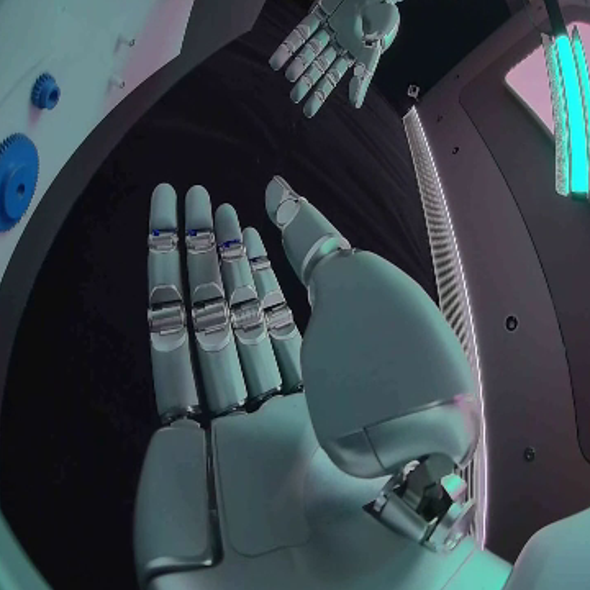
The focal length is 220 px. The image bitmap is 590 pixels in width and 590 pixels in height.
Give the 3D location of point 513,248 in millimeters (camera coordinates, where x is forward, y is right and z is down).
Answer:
(986, 1440, -206)

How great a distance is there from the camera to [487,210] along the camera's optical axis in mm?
1198

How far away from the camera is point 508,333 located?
0.93 meters

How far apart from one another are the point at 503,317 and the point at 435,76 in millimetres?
2629

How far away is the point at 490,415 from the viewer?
35.55 inches

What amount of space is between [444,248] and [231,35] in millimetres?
1649

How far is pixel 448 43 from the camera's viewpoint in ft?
4.95

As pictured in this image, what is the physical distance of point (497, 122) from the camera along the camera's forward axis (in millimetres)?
1167

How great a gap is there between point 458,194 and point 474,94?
3.667ft

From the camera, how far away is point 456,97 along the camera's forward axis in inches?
63.74

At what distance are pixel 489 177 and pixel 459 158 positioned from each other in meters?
0.40

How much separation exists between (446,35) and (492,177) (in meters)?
1.79

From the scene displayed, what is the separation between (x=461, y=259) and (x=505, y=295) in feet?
1.36

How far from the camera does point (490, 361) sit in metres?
0.99

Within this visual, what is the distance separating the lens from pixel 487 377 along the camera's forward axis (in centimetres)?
98.3

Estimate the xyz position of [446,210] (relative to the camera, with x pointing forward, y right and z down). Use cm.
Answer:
(150.3, 126.3, -54.6)

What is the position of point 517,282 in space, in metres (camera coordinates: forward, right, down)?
(0.939, 1.383, -0.016)

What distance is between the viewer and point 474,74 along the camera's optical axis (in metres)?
1.41
